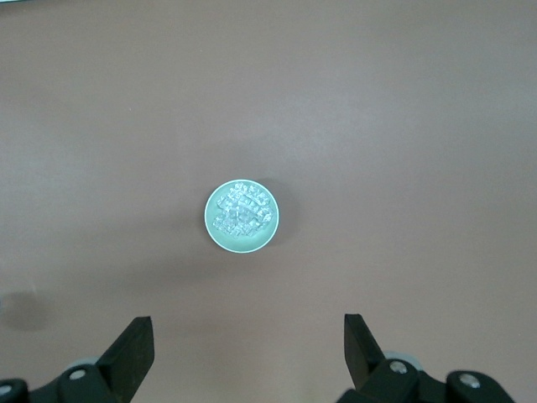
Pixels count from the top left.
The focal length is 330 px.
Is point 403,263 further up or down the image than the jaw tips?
Point 403,263 is further up in the image.

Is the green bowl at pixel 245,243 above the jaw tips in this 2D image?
Yes.

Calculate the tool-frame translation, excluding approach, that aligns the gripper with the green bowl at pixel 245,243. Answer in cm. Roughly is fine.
The gripper should go 3 cm to the left and 7 cm down.

